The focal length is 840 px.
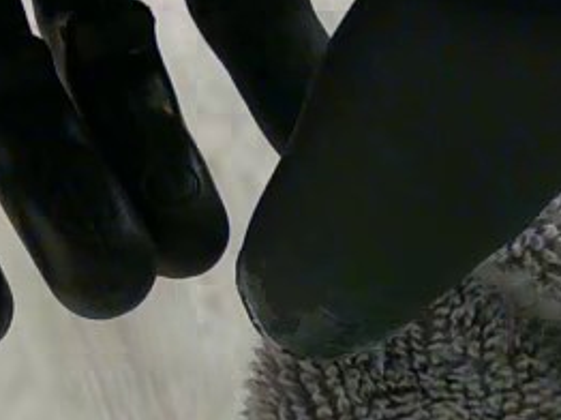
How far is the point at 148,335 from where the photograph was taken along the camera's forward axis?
0.711m

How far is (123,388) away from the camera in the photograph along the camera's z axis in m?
0.694

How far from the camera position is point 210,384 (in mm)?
724

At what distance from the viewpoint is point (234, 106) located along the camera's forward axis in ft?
2.559

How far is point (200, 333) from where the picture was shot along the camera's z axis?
0.729m
